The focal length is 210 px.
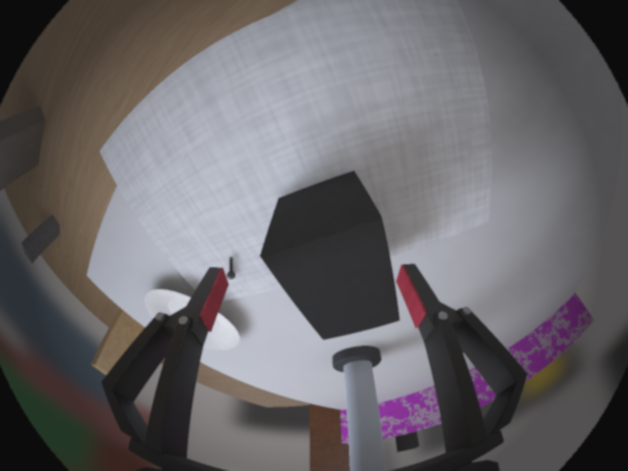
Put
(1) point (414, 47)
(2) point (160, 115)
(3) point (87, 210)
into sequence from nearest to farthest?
(1) point (414, 47) → (2) point (160, 115) → (3) point (87, 210)

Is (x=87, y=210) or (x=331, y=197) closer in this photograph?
(x=331, y=197)

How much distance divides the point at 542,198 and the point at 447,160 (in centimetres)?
19.1

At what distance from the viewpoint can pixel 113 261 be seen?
0.21 metres

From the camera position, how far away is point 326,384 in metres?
0.45

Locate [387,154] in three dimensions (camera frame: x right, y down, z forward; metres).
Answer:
(0.056, -0.062, 0.146)

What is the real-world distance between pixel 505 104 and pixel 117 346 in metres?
2.29

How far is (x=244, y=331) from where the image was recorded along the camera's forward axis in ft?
0.94

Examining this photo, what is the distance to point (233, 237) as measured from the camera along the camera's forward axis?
18.9 centimetres

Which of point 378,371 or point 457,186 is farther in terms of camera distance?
point 378,371

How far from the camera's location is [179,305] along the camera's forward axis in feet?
0.82

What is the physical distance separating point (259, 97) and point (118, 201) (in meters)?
0.19

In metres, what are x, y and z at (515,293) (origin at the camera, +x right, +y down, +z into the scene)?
(0.402, 0.116, 0.272)

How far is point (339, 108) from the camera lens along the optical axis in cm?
12.8

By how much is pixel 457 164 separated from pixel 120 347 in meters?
2.21

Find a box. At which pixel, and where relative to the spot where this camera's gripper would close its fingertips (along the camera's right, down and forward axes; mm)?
[333, 257], offset (11, -12, -12)

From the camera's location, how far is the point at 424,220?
0.18m

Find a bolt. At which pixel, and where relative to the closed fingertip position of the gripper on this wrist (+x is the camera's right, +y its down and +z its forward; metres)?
(231, 272), offset (-0.085, 0.015, 0.088)

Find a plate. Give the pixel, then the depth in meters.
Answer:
[172,304], 0.250 meters

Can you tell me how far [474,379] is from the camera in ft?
1.73
